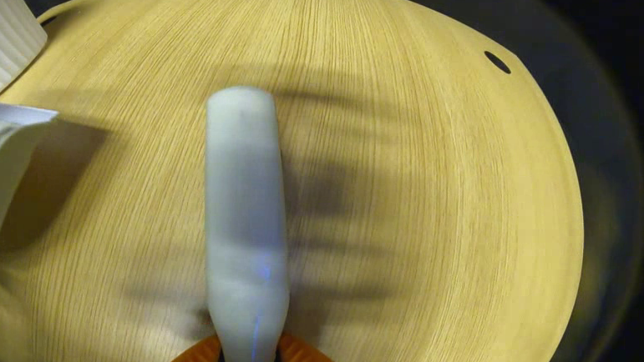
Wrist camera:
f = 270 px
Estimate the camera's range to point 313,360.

Depth: 9 centimetres.

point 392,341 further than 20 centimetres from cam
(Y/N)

N

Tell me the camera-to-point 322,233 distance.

Maybe 15 centimetres.

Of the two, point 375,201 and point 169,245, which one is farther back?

That's point 375,201.

